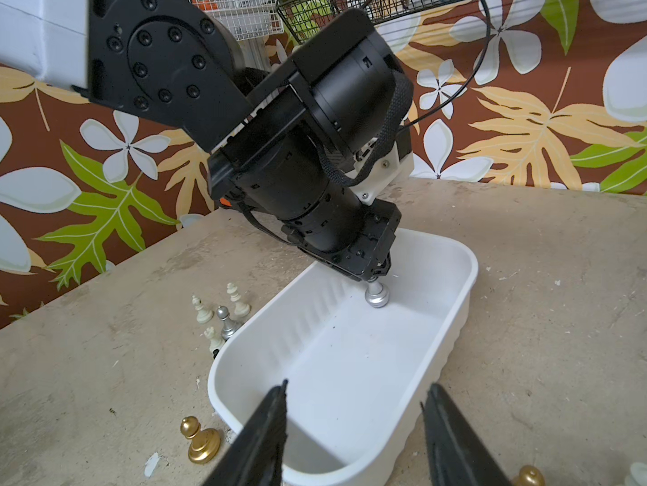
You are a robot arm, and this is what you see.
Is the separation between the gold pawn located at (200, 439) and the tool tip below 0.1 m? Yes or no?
no

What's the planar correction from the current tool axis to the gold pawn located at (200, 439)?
left 0.129 m / down 0.173 m

